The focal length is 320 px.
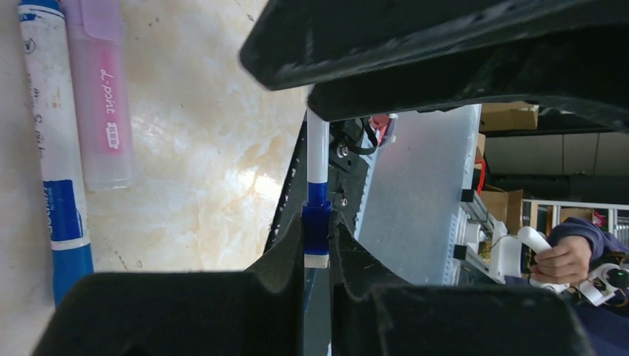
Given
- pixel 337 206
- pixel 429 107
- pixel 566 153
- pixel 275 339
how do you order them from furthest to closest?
pixel 566 153, pixel 337 206, pixel 429 107, pixel 275 339

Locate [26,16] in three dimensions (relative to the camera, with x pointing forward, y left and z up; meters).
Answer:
(0.135, 0.124, 0.068)

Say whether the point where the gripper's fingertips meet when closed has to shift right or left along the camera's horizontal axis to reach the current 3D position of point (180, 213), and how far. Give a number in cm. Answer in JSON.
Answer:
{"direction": "left", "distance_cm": 8.9}

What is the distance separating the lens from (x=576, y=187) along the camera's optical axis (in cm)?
388.7

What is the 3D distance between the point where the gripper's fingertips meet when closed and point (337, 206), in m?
0.18

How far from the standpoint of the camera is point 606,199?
11.939 ft

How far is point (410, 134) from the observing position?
1.571ft

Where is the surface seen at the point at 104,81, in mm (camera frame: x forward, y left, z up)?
(156, 106, 48)

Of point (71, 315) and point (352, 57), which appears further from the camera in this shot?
point (352, 57)

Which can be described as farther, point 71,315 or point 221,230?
point 221,230

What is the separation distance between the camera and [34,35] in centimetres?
13.6

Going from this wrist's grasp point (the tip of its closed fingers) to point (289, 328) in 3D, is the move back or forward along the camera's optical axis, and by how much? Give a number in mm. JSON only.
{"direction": "back", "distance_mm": 68}

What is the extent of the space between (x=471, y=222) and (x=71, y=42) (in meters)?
0.81

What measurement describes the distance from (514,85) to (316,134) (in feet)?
0.24

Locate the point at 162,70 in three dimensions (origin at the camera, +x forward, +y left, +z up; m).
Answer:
(0.192, 0.095, 0.065)

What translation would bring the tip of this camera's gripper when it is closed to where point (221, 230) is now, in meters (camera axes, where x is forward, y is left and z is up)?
(0.079, 0.070, -0.018)

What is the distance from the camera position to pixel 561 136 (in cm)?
382.9

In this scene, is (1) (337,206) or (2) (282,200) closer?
(2) (282,200)

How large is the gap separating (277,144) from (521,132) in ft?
15.05

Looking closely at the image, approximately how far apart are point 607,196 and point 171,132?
4871 millimetres

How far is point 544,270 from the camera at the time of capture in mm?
639

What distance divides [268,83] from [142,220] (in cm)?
15.1

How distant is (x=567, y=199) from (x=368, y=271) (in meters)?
4.82

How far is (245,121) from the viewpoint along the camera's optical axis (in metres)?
0.24

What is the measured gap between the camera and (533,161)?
13.565 feet

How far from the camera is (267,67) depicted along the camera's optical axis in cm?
7.4

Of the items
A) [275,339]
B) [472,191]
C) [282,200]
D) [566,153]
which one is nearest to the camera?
[275,339]
